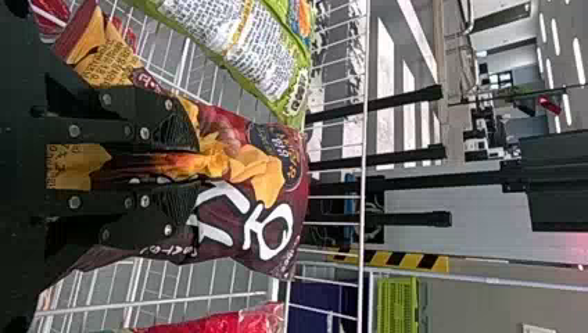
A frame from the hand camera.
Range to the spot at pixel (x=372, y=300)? ~1.6 meters
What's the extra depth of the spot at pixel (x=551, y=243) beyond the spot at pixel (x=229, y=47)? ~1.3 meters
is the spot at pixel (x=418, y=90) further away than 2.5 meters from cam Nope
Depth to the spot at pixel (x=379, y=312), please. ~1.6 meters
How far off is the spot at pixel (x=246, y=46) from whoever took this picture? ~0.2 meters
